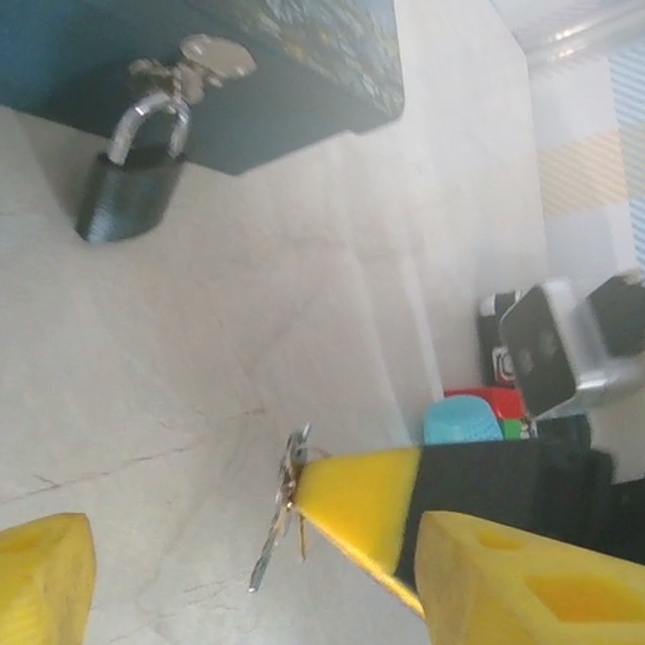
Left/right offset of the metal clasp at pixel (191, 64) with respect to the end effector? Around 0.6 in to the left.
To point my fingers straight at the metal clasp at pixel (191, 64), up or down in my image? Needs to go up.
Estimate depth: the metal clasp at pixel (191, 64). That's 5.9 in.
